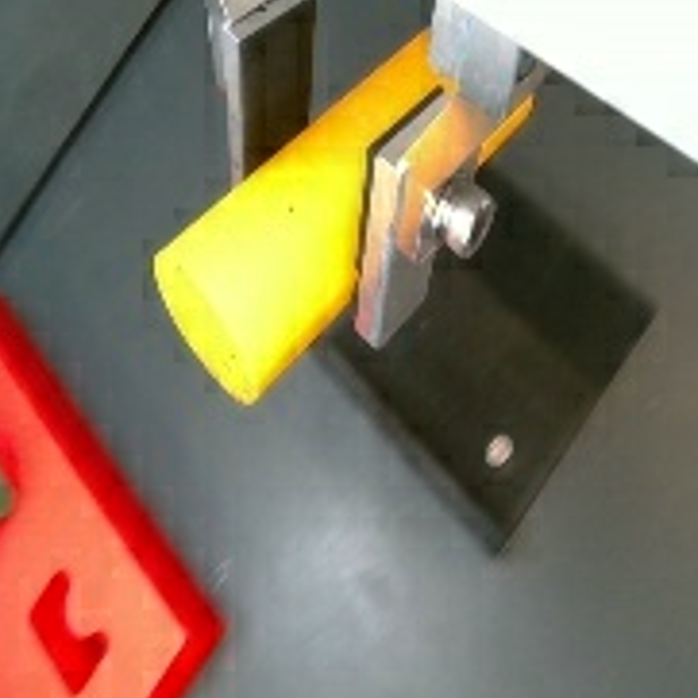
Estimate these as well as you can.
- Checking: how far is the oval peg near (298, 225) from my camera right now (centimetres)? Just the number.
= 13.9
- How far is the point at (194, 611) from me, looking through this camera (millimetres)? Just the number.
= 294
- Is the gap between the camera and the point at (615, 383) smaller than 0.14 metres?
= nope
